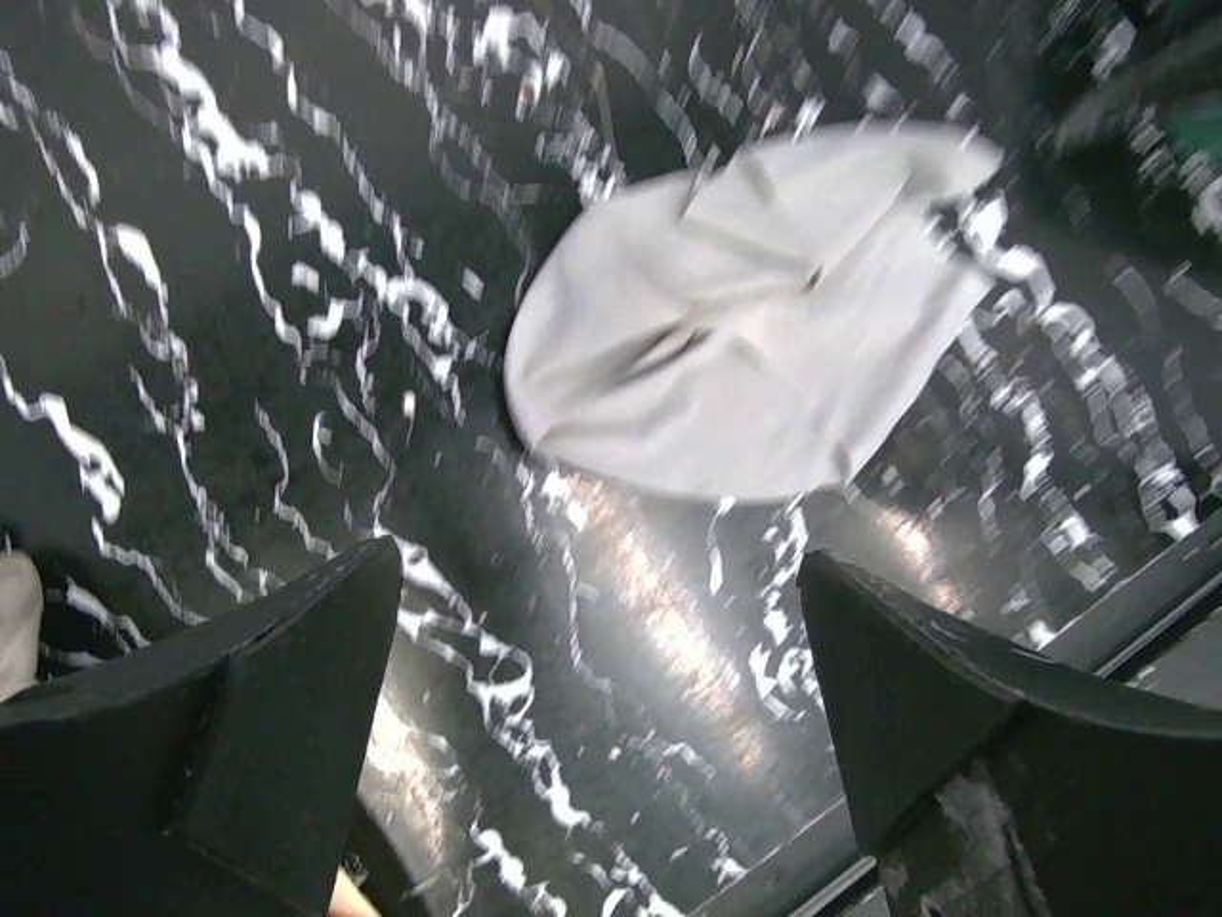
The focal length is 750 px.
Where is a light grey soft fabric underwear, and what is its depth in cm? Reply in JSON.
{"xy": [728, 333], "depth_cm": 34.5}
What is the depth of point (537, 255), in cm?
33.1
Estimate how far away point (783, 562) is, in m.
0.346
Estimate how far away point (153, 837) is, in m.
0.069
